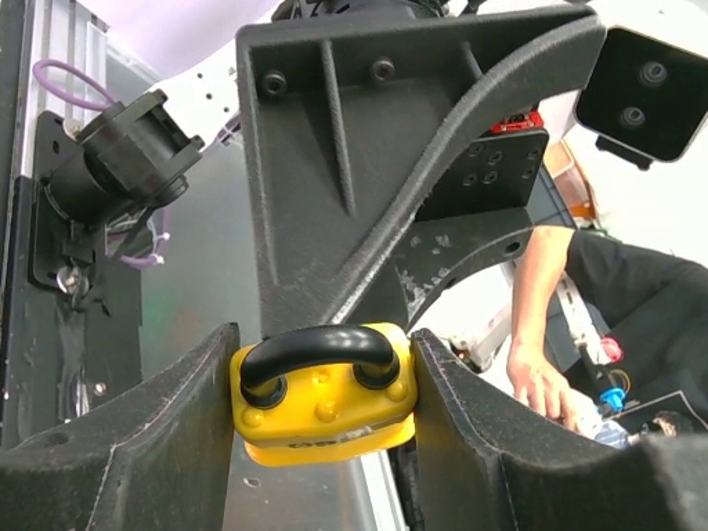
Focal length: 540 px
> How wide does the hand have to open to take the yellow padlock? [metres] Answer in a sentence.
The yellow padlock is approximately 0.033m in width.
